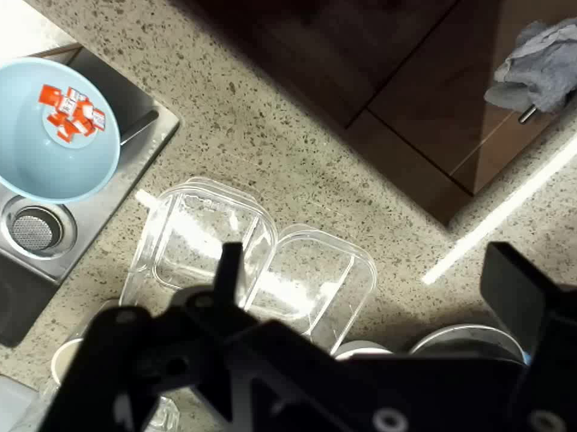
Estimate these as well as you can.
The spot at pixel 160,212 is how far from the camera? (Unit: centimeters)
51.1cm.

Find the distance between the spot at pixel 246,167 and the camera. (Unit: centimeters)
49.5cm.

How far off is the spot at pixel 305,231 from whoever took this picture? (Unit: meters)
0.528m.

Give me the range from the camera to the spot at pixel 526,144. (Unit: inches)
22.7in.

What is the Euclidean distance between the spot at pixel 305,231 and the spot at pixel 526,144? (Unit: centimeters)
31.3cm.

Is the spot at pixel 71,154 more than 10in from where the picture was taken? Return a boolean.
True

